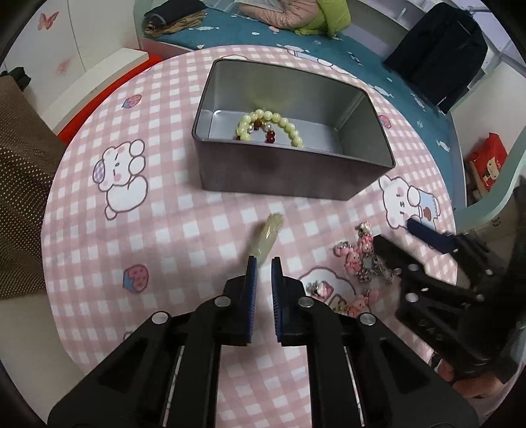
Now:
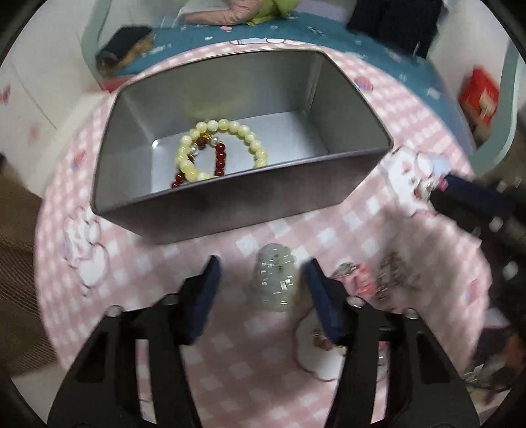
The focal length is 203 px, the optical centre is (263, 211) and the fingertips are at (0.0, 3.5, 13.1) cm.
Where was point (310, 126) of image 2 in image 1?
[338, 141]
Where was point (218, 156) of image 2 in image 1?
[268, 139]
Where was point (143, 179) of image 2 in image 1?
[206, 136]
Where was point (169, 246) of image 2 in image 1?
[214, 193]
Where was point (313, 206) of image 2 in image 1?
[328, 196]
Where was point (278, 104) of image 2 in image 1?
[319, 117]
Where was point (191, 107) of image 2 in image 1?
[254, 95]
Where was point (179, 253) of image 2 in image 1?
[220, 200]
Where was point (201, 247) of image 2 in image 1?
[240, 201]
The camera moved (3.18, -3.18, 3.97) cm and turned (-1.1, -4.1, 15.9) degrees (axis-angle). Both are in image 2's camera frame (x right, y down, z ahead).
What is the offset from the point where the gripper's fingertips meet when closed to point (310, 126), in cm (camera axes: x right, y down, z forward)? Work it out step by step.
Match in image 1: (338, 141)
Lens distortion: too large to triangulate
Depth ≈ 16.1 cm
Right of the camera ≈ 4.1 cm
Down from the camera ≈ -7.3 cm
From the fingertips = (right, down, depth) - fingertips = (4.1, -7.3, 16.1) - (0.0, 3.5, 13.1) = (4.1, -10.8, 3.0) cm
Is that point where the fingertips would close? no
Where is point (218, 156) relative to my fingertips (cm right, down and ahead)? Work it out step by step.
Match in image 1: (268, 139)
Lens distortion: small
With the camera's turn undone = (268, 139) rotated by (1.1, 4.1, -15.9) degrees = (262, 134)
Parallax in x = 262 - 218 = 44 px
Pixels from centre = 262 - 263 = -1 px
Depth = (focal length · move right - pixels from centre · move ahead) / parallax = (203 · 3.18 - (-1) · 3.97) / 44 = (645.54 - (-3.97)) / 44 = 649.51 / 44 = 14.8 cm
Right of the camera ≈ -3.5 cm
Down from the camera ≈ -4.2 cm
From the fingertips = (right, down, depth) - fingertips = (-3.5, -4.2, 14.8) - (0.0, 3.5, 13.1) = (-3.5, -7.7, 1.7) cm
Is that point where the fingertips would close? no
